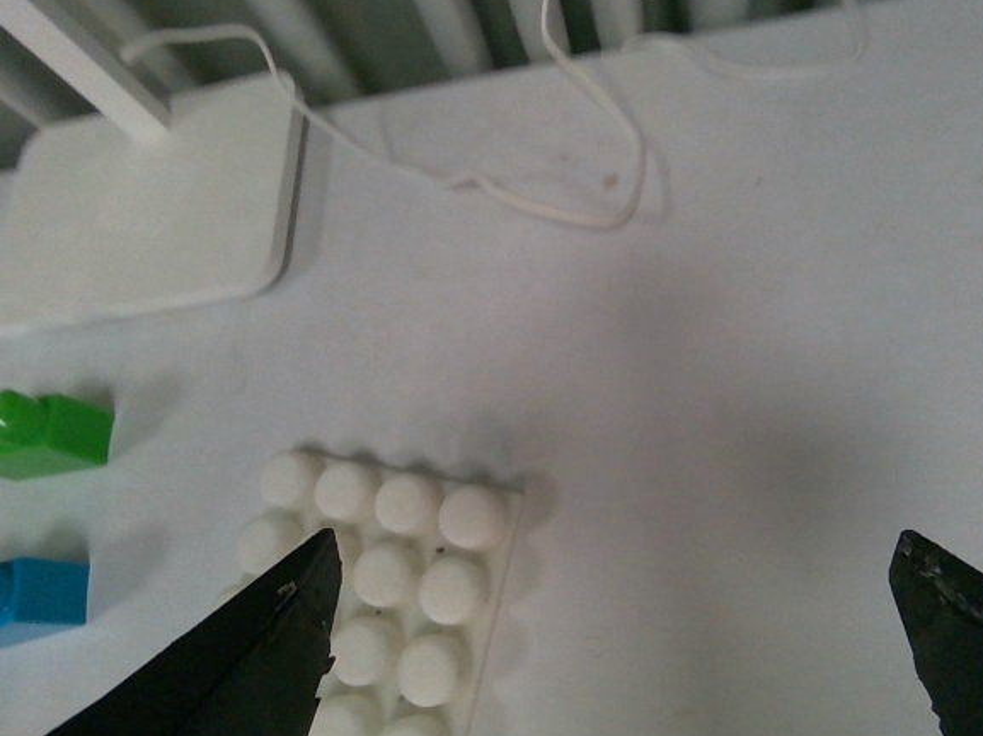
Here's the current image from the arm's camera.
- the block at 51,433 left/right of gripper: Left.
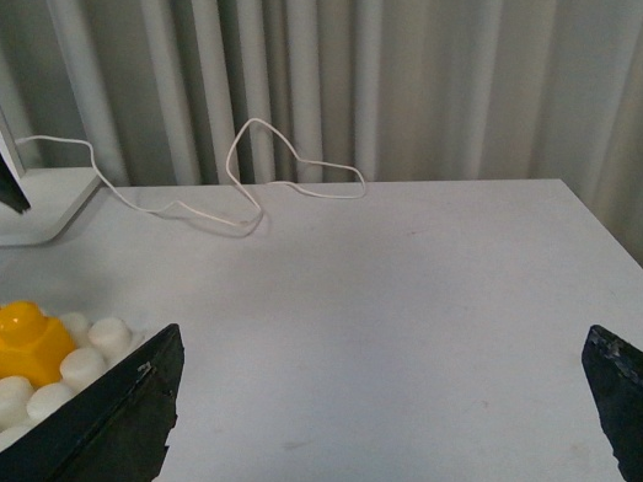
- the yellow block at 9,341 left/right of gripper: Left.
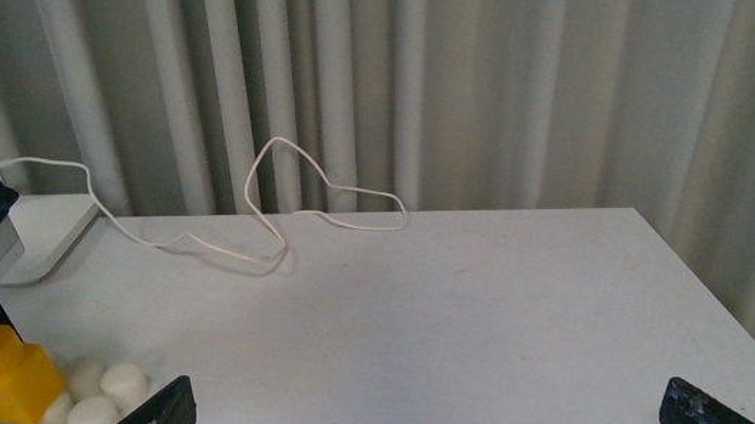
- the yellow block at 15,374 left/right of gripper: Left.
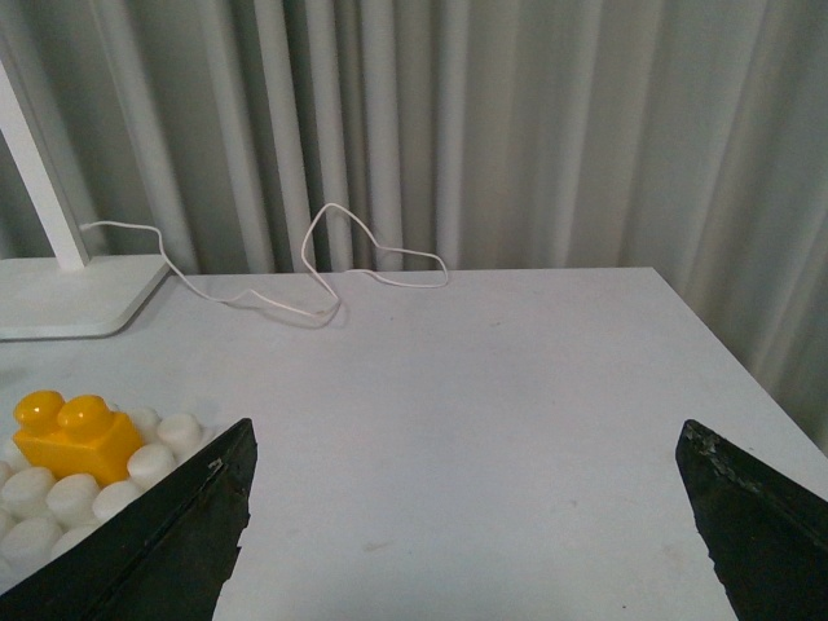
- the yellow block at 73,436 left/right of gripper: Left.
